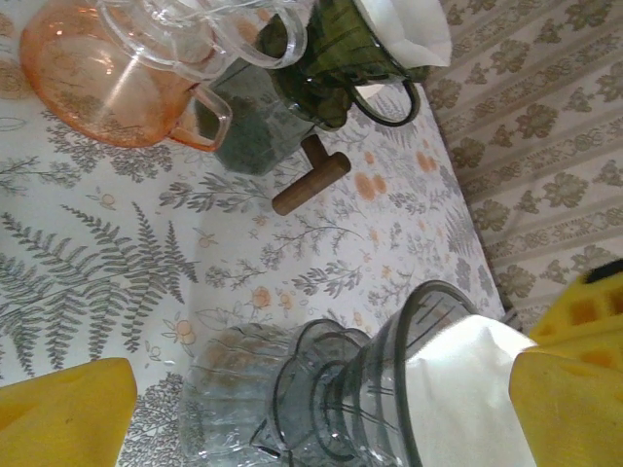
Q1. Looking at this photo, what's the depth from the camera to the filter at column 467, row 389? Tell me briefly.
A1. About 139 millimetres.

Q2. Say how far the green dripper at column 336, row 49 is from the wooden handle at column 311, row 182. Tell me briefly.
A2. Roughly 104 millimetres in a straight line.

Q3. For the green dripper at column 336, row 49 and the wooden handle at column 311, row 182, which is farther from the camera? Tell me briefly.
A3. The wooden handle, I'd say.

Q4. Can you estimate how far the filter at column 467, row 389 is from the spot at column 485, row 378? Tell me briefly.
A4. roughly 7 millimetres

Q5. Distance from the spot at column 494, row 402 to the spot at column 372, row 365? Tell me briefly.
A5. It's about 46 millimetres.

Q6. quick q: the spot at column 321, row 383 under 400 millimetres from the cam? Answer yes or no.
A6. Yes

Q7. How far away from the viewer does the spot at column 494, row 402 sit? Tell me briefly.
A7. Close to 136 millimetres.

